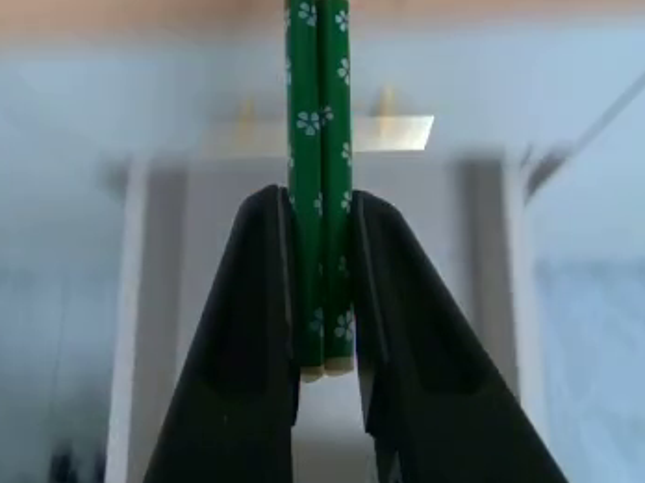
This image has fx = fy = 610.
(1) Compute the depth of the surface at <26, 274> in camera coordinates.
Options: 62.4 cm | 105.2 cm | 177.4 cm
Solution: 105.2 cm
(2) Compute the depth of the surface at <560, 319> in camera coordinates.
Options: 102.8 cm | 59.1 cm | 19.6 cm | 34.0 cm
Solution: 102.8 cm
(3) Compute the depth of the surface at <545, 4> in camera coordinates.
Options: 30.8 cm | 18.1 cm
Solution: 30.8 cm
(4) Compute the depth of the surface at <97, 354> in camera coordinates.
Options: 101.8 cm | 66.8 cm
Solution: 101.8 cm
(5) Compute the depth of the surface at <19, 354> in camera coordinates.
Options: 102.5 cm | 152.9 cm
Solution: 102.5 cm
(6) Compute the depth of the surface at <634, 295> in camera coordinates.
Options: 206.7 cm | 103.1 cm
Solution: 103.1 cm
